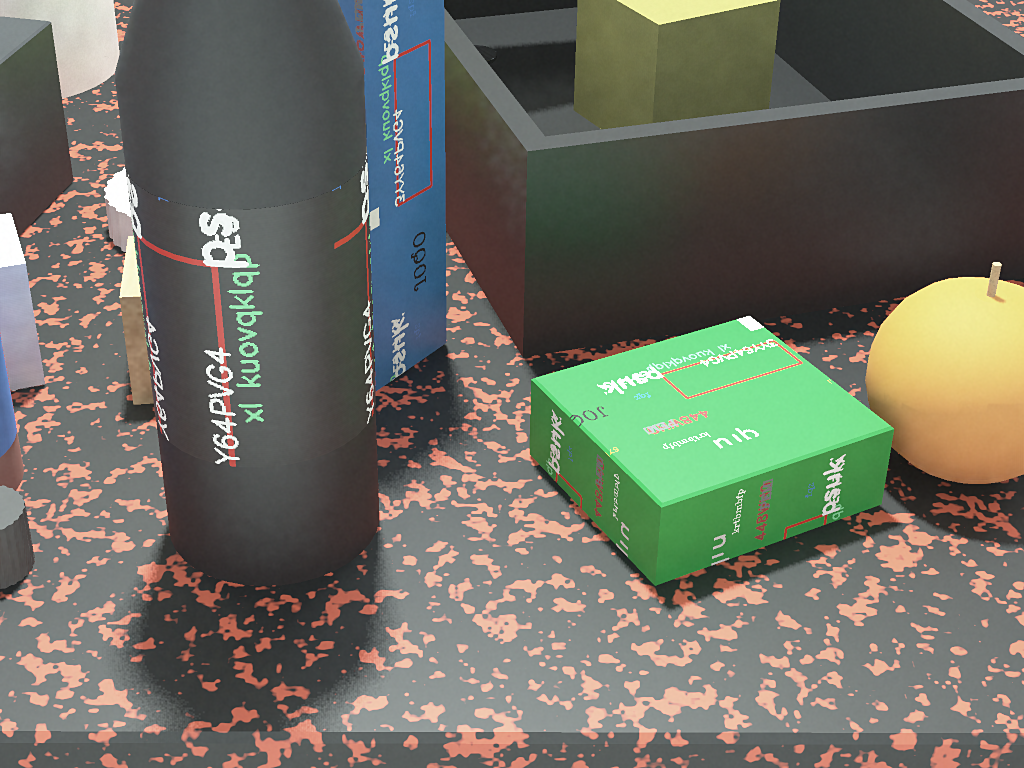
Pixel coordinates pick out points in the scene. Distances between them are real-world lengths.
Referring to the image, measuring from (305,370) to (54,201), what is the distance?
0.863 feet

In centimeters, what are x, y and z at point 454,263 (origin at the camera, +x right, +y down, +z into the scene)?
(-2.1, -4.4, 61.4)

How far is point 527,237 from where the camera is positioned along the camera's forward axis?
1.761ft

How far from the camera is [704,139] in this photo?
53.8cm

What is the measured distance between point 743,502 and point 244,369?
0.14 meters

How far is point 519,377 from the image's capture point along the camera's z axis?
0.55 m

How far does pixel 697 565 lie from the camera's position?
0.47m

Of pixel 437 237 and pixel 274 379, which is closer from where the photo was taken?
pixel 274 379

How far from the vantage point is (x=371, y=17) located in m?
0.48

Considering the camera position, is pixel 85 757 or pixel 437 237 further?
pixel 437 237

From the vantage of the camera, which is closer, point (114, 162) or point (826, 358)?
point (826, 358)

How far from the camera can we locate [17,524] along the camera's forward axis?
454mm

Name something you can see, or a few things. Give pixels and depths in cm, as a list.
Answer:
- box [707, 446]: 47.1 cm

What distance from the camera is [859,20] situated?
69.9 centimetres

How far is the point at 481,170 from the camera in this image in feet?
1.88

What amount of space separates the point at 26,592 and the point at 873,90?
409 mm

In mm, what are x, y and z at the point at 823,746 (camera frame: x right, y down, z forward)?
(77, 90, 418)

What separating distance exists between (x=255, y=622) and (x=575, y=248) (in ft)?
0.55
